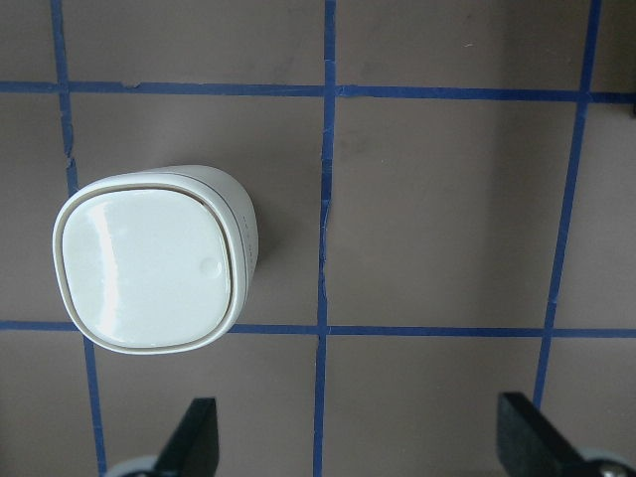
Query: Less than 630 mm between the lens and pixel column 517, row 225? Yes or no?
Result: Yes
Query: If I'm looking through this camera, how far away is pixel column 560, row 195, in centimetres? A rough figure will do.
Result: 45 cm
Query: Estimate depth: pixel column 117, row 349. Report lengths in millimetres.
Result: 335 mm
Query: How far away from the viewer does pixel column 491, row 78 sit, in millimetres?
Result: 424 mm
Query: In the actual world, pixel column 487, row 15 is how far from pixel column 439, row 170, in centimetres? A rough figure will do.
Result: 14 cm
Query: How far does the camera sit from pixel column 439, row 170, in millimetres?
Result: 445 mm
